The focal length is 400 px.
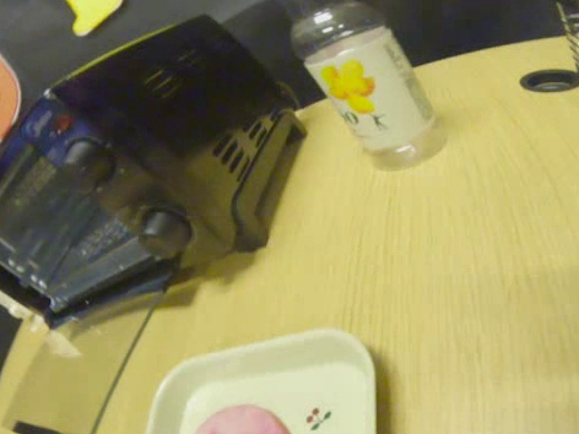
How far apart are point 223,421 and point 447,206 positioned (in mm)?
187

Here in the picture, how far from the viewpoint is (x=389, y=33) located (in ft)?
0.735

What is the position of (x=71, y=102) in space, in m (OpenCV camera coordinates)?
(-0.133, -0.087, 0.202)

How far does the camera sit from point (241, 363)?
19.6 cm

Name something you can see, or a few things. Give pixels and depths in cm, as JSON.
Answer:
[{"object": "plate", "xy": [167, 414], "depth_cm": 19.7}]

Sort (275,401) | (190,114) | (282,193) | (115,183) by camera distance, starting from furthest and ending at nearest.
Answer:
1. (282,193)
2. (190,114)
3. (115,183)
4. (275,401)

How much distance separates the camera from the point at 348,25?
0.212 metres

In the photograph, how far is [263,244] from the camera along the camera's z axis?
29.4 cm

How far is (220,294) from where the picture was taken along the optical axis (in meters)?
0.283

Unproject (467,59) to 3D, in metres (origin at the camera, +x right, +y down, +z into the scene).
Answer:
(0.185, -0.219, 0.387)

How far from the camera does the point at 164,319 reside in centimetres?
30.5

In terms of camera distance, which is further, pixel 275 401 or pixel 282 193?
pixel 282 193

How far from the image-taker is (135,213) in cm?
25.9

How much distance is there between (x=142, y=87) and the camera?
0.250m

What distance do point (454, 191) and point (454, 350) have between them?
119mm

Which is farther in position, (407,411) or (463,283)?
(463,283)

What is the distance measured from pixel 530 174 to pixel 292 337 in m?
0.173

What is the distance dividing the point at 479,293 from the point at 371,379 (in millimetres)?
69
